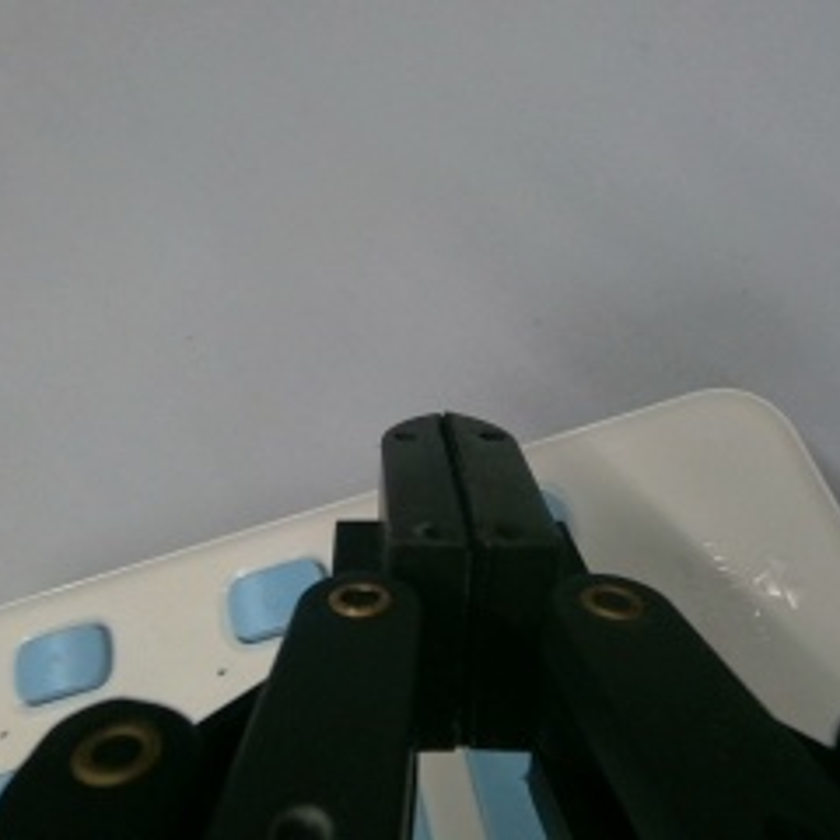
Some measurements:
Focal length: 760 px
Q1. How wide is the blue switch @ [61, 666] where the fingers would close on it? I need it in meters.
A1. 0.012

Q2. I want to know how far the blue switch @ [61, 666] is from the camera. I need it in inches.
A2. 5.4

